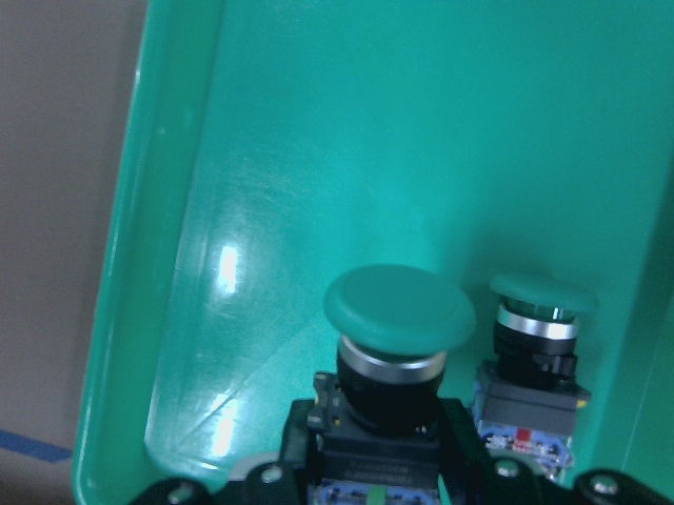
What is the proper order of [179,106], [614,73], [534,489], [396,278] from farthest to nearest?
[179,106] → [614,73] → [396,278] → [534,489]

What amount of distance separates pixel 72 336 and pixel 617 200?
25.7 centimetres

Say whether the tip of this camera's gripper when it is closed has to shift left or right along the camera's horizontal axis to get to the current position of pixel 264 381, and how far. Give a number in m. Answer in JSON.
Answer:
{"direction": "left", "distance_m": 0.046}

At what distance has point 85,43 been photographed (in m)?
0.23

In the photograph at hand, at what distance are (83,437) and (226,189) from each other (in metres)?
0.13

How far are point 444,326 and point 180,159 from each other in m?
0.15

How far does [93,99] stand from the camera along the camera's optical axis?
0.23 m

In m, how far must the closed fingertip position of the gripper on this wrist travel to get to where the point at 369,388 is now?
0.04

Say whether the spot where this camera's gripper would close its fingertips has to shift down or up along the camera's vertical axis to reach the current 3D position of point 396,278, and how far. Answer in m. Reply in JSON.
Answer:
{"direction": "up", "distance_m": 0.050}

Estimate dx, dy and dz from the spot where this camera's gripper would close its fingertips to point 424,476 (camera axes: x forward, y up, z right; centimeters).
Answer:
(-3.1, -0.2, 1.1)

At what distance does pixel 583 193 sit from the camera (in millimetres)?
198

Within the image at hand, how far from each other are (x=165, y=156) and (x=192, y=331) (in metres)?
0.08

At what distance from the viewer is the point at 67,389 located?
24.6cm

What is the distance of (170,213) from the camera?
0.22m

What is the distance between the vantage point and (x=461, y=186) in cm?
20.6

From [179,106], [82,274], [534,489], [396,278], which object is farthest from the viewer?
[82,274]

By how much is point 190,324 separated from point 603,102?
0.20m

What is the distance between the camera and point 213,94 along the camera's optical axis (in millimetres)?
221

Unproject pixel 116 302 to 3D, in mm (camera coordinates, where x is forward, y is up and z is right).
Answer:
(216, -22, -98)

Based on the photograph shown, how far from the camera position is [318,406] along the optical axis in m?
0.14

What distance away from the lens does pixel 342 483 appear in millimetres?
130

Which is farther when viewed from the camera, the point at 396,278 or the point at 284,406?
the point at 284,406

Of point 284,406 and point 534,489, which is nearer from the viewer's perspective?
point 534,489

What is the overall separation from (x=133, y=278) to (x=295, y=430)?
120 millimetres

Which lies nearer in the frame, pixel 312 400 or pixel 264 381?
pixel 312 400

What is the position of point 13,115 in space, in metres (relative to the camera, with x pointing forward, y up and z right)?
(0.241, 0.068, -0.161)

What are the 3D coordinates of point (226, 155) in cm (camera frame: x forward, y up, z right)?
(22.2, 4.4, -5.1)
